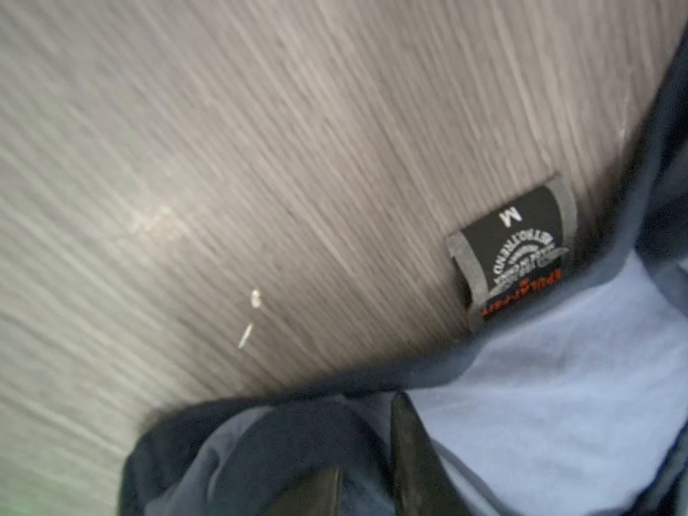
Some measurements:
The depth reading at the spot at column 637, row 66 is 0.08m.
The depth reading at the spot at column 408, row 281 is 0.09m.
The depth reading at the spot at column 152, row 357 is 0.08m.
